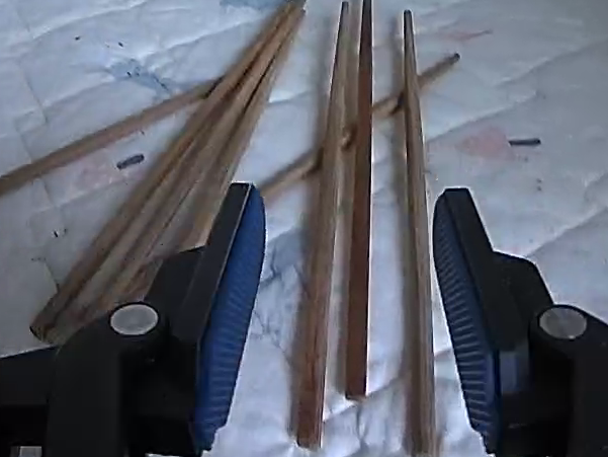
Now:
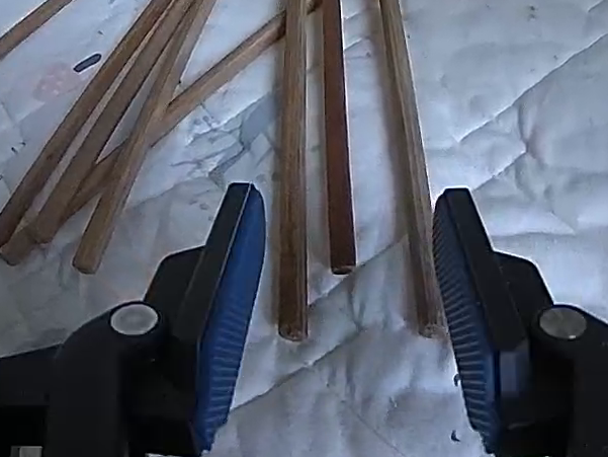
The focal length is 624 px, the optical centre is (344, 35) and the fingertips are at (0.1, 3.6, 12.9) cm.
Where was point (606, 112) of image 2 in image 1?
[587, 288]
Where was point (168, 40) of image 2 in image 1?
[211, 155]
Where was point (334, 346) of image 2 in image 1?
out of view
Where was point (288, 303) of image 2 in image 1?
[305, 420]
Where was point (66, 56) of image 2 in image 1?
[109, 149]
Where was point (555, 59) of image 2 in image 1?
[552, 231]
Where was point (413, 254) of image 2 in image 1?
[414, 388]
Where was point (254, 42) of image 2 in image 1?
[291, 173]
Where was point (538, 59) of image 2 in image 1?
[537, 230]
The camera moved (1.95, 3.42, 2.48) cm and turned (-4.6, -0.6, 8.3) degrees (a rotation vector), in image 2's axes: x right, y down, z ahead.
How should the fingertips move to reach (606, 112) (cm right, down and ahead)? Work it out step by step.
In image 1: (587, 288)
Lens distortion: too large to triangulate
Depth ≈ 16.7 cm
Right of the camera ≈ 7.5 cm
Down from the camera ≈ 2.2 cm
Offset = (right, down, depth) - fingertips = (7.5, 2.2, 16.7) - (0.1, 3.6, 12.9) = (7.4, -1.4, 3.8) cm
Between the fingers? no
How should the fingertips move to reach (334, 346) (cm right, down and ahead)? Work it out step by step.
In image 1: out of view, so can't triangulate
Depth ≈ 13.0 cm
Right of the camera ≈ -0.2 cm
Down from the camera ≈ 7.1 cm
Offset = (right, down, depth) - fingertips = (-0.2, 7.1, 13.0) - (0.1, 3.6, 12.9) = (-0.3, 3.5, 0.1) cm
Between the fingers? no
